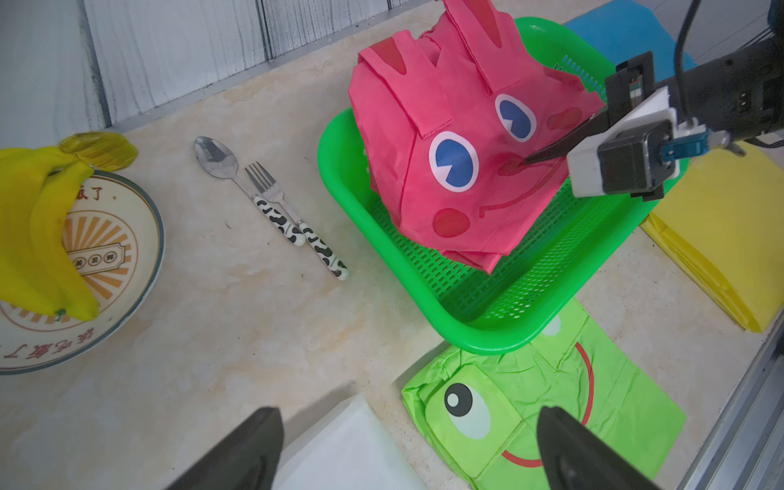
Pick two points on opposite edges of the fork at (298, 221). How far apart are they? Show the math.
True span: about 18.5 cm
Edges: (248, 166), (348, 275)
Span in the image = sqrt((348 - 248)^2 + (275 - 166)^2) = 148 px
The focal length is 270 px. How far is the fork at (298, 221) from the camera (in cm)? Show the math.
Depth = focal length * true span / span in the image = 270 * 18.5 / 148 = 33.8 cm
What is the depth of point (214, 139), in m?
0.338
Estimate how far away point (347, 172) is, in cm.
27.6
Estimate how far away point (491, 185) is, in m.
0.261
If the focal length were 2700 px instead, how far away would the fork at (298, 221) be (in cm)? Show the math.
Depth = focal length * true span / span in the image = 2700 * 18.5 / 148 = 337.5 cm
